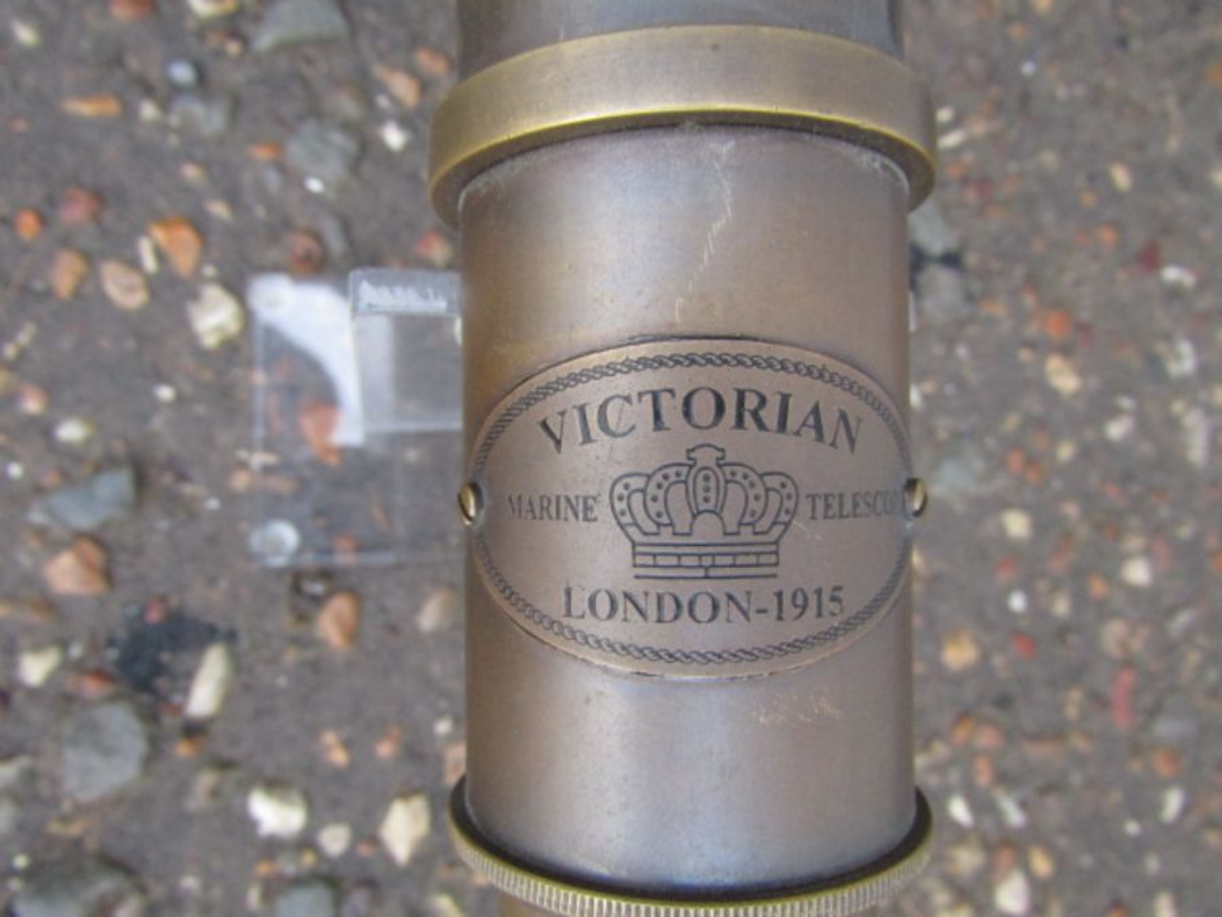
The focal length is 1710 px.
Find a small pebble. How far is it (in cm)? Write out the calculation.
Pixel: (87, 501)
Edge pixels: (30, 520), (135, 485)
Size in pixels = √((135 - 30)² + (520 - 485)²) = 111 px
True size ≈ 1.4 cm
Distance = focal length · true size / size in pixels = 1710 · 1.4 / 111 = 21.6 cm
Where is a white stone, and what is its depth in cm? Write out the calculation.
Pixel: (211, 684)
Edge pixels: (197, 719), (224, 644)
Size in pixels = √((224 - 197)² + (719 - 644)²) = 80 px
True size ≈ 1.0 cm
Distance = focal length · true size / size in pixels = 1710 · 1.0 / 80 = 21.4 cm
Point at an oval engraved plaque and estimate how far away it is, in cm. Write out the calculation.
Pixel: (693, 507)
Edge pixels: (481, 511), (900, 507)
Size in pixels = √((900 - 481)² + (511 - 507)²) = 419 px
True size ≈ 4.0 cm
Distance = focal length · true size / size in pixels = 1710 · 4.0 / 419 = 16.3 cm
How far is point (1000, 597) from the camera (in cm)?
24.8
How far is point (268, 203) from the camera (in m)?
0.231
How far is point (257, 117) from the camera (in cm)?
23.0
